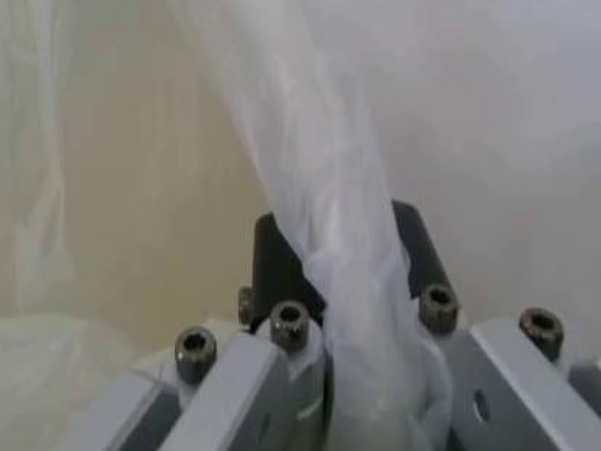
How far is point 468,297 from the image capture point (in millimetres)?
424

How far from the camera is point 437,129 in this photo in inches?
14.63

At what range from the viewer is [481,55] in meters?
0.334

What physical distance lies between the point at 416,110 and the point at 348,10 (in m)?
0.079

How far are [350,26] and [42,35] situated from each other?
0.848ft

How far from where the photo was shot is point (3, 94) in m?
0.164

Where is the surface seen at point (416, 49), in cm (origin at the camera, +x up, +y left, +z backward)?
(9.9, -8.6, -35.3)

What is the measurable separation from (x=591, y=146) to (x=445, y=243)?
0.404 feet

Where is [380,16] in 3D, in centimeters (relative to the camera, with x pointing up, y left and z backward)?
(11.9, -6.0, -35.4)

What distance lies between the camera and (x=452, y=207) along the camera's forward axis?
0.395m

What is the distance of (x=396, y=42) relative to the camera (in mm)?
358

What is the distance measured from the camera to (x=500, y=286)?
15.99 inches

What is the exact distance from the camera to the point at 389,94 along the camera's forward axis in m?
0.378

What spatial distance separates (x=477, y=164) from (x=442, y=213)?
0.046 m

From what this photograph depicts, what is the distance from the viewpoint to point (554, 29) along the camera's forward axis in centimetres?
30.8

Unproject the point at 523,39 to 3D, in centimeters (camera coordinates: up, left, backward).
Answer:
(9.4, -14.9, -31.8)

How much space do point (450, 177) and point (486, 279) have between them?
0.256ft

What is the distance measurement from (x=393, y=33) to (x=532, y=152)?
0.120 metres
